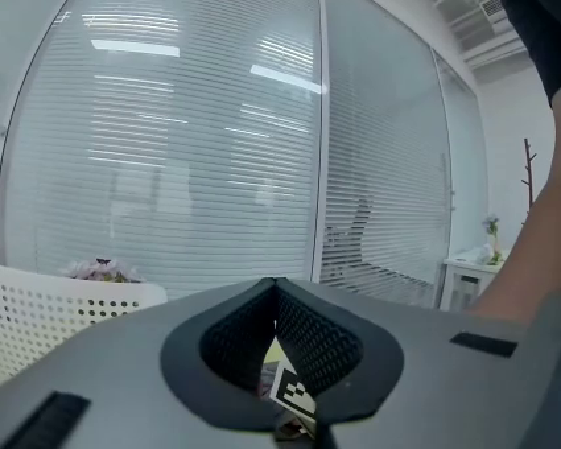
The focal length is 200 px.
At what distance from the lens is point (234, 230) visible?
0.596m

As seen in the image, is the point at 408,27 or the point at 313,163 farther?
the point at 408,27

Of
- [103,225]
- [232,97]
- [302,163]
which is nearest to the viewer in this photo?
[103,225]

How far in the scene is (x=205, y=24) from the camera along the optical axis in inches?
17.21

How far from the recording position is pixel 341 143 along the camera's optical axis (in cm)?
68.7

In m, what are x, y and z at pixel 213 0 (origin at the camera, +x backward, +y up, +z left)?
(-0.420, 0.803, 0.250)

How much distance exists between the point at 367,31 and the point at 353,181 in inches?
33.06

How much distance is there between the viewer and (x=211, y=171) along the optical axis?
54.3 centimetres

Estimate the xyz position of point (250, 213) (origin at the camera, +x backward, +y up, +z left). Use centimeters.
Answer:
(-60.6, 3.3, 9.3)

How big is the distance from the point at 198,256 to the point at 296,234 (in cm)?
31.6

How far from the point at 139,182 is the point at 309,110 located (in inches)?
23.74

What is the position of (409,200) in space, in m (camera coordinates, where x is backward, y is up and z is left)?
(-0.887, 0.097, -0.637)

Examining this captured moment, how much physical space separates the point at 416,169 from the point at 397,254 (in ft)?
1.437

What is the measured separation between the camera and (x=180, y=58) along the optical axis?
1.443 feet

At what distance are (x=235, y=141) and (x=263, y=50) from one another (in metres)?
0.366

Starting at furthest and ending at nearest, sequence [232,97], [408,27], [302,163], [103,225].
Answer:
[408,27]
[302,163]
[232,97]
[103,225]

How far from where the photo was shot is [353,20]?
2.105 ft

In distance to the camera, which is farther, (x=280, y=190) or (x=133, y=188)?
(x=280, y=190)

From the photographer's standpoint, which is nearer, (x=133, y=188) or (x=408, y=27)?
(x=133, y=188)

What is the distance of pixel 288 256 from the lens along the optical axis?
0.678 m

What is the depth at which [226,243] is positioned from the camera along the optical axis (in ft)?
1.947

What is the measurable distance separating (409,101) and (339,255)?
0.905 metres

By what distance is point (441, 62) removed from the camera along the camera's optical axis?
99.6 cm
